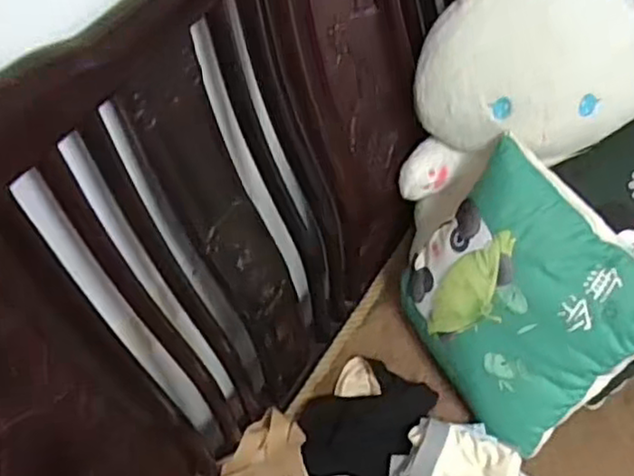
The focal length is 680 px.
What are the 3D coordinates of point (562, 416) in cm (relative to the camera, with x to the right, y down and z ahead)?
(33.7, 24.4, 91.6)

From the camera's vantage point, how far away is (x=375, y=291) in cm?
115.0

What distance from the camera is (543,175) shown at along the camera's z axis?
0.935m

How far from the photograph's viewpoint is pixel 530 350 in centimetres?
90.7

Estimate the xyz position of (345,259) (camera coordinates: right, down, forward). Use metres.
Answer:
(0.045, 0.034, 1.056)

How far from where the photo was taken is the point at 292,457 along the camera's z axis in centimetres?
95.1

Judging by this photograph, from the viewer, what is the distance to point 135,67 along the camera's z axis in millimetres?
597

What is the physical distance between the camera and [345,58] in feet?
2.929

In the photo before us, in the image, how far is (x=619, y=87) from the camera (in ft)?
3.183

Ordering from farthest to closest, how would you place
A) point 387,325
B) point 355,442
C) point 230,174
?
point 387,325 > point 355,442 > point 230,174

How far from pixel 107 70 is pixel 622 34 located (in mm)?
713

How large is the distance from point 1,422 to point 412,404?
593mm

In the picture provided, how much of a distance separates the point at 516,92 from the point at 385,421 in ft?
1.676

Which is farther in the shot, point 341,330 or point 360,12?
point 341,330

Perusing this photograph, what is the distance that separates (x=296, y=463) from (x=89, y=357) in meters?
0.393

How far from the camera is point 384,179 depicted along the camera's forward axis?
3.487ft

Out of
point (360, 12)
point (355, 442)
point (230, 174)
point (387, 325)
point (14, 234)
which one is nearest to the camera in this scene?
point (14, 234)

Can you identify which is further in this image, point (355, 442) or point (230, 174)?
point (355, 442)

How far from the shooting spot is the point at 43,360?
62.4 centimetres

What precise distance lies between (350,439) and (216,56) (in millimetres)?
585

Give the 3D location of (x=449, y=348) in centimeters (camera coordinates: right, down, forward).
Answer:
(19.4, 16.2, 98.5)

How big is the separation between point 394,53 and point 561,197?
310 millimetres

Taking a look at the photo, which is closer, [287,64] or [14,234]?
[14,234]
